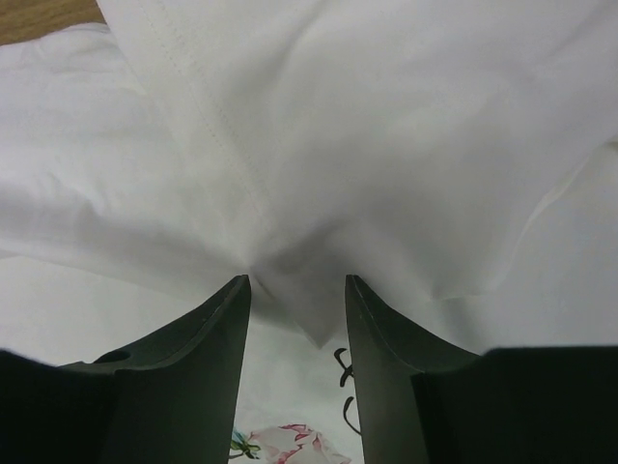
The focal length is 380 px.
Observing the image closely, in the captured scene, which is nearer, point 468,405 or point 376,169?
point 468,405

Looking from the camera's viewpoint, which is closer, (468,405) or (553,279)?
(468,405)

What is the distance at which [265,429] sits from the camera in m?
0.191

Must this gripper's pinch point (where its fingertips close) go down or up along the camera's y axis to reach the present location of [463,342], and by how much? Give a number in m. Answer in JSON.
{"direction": "down", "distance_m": 0.027}

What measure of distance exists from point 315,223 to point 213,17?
83 millimetres

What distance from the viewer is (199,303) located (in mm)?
172

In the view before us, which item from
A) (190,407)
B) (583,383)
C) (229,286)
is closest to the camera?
(583,383)

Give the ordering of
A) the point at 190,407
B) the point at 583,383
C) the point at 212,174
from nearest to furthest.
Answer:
the point at 583,383
the point at 190,407
the point at 212,174

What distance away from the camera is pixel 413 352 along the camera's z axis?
0.245ft

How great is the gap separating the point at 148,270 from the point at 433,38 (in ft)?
0.485

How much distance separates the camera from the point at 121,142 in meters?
0.153

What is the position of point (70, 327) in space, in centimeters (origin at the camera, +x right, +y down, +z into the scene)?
(-11.9, 4.6, 18.6)

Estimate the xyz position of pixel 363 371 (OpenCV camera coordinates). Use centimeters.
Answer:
(1.3, 3.5, 9.8)

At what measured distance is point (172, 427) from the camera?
0.221 feet

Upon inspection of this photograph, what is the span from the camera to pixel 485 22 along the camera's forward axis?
4.91 inches

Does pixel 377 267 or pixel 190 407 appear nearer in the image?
pixel 190 407

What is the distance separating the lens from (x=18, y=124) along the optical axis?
15.6 cm

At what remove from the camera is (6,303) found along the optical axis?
18.6 centimetres

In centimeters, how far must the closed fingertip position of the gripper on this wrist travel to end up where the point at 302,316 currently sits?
2.4

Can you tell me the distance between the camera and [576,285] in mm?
147

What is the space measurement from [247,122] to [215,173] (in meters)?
0.024

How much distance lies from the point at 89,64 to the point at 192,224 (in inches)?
2.87

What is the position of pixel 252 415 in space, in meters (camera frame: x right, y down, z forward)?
(-0.030, 0.091, 0.189)

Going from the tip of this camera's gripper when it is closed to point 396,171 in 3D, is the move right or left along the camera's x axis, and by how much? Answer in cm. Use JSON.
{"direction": "right", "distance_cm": 3.8}

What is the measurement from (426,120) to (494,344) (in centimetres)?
9.8

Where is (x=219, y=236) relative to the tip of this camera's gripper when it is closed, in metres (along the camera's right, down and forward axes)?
(-0.033, -0.019, 0.012)

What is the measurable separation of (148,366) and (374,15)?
0.126m
